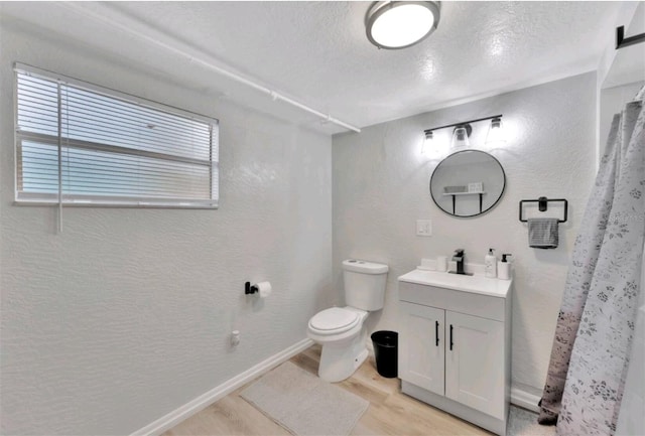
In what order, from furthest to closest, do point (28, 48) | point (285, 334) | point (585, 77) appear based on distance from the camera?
1. point (285, 334)
2. point (585, 77)
3. point (28, 48)

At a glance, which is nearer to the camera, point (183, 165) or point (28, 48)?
point (28, 48)

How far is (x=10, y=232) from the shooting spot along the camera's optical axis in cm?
116

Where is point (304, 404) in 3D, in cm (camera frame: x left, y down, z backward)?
(12, 128, -183)

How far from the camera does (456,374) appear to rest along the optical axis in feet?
5.53

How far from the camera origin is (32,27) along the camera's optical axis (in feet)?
3.90

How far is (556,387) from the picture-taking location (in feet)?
4.86

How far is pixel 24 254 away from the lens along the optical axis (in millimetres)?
1189

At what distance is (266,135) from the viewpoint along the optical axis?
2211 millimetres

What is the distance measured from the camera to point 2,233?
1.14 metres

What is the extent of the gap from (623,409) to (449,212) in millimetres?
1375

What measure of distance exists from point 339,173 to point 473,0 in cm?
181

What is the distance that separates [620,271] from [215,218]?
210 cm

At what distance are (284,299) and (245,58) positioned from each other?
6.04 ft

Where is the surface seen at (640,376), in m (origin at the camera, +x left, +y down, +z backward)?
(-1.03, 0.51, -0.86)

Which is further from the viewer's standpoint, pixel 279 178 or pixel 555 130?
pixel 279 178

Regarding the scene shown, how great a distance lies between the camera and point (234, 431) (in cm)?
161

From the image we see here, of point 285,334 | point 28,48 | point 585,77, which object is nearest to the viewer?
point 28,48

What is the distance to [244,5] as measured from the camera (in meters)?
1.11

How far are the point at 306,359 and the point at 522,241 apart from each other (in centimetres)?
195

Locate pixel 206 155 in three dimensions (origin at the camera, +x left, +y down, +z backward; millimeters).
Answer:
(812, -436, -1855)

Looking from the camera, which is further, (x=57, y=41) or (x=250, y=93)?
(x=250, y=93)

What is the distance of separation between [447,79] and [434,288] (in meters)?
1.36
